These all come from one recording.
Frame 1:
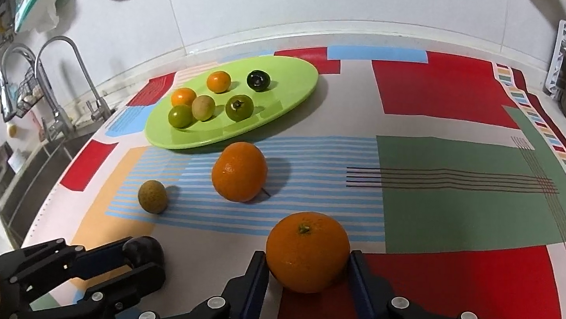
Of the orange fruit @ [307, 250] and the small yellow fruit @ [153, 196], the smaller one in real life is the small yellow fruit.
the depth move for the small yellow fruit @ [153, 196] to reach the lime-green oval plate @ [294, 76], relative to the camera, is farther
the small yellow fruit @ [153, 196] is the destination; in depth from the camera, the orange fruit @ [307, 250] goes farther
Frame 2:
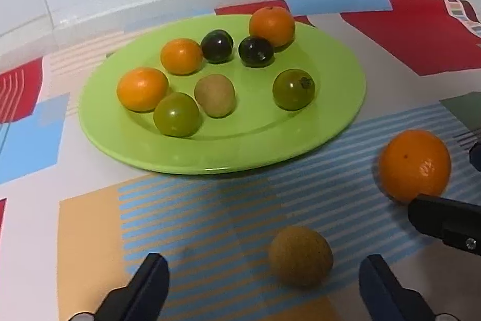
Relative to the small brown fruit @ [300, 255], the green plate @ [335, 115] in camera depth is farther.
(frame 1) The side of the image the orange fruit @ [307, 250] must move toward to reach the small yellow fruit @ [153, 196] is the left.
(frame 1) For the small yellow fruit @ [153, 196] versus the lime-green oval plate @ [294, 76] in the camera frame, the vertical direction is down.
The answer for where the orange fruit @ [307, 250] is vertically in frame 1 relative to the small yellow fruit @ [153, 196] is down.
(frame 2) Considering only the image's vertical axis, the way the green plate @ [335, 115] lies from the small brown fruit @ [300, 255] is up.
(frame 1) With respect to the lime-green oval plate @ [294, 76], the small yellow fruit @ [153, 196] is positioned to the left in the frame.
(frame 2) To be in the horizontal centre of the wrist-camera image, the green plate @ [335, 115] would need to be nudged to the left.
